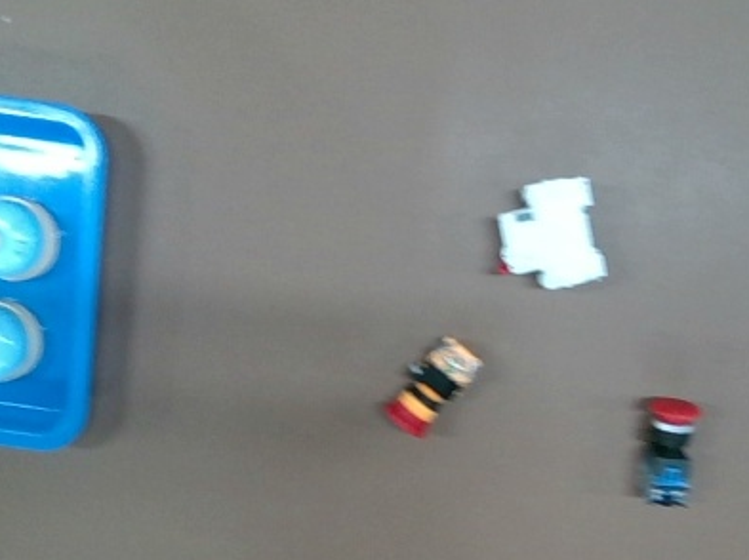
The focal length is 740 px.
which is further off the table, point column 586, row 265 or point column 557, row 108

Point column 586, row 265

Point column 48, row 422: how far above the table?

About 0.021 metres

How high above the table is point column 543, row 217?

About 0.035 metres

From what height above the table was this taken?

About 0.574 metres

